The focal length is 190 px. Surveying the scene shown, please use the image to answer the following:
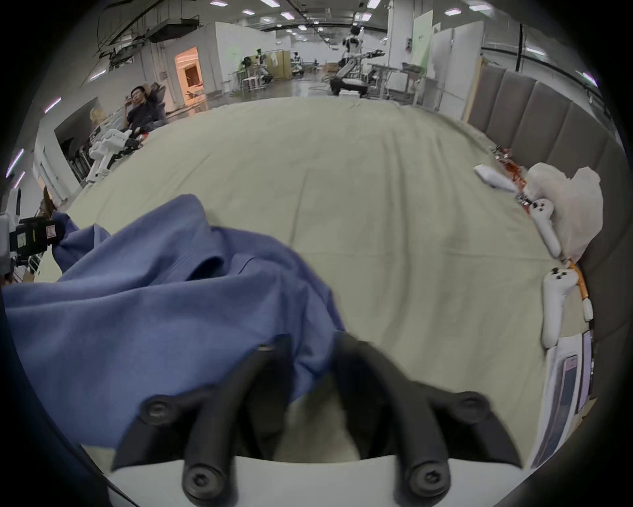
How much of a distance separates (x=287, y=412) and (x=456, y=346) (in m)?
0.130

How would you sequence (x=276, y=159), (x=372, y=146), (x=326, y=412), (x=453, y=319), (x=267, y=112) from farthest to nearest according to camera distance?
(x=267, y=112)
(x=372, y=146)
(x=276, y=159)
(x=453, y=319)
(x=326, y=412)

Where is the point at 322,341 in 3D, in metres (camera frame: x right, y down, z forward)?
(0.004, 0.055, 0.111)

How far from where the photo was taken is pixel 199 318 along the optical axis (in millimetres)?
99

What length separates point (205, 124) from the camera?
43.4 cm

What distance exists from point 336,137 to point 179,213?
279 millimetres

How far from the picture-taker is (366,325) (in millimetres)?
122

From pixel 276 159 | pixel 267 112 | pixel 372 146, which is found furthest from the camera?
pixel 267 112

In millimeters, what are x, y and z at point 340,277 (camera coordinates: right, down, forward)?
(18, 18, 143)

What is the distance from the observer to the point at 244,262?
0.132 metres

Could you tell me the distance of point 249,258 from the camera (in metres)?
0.135

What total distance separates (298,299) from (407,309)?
0.082m

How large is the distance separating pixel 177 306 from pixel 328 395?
0.113 metres

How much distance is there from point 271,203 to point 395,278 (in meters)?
0.143

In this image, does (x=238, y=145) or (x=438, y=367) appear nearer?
(x=438, y=367)

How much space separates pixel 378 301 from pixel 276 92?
485.6 centimetres

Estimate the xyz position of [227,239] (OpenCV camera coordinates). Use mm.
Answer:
(-77, -12, 150)

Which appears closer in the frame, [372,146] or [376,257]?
[376,257]

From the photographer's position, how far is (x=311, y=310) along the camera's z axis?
122 millimetres

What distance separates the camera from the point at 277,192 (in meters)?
0.202

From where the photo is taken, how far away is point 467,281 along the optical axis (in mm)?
137

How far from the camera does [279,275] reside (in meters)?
0.127

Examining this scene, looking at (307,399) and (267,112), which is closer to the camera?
(307,399)
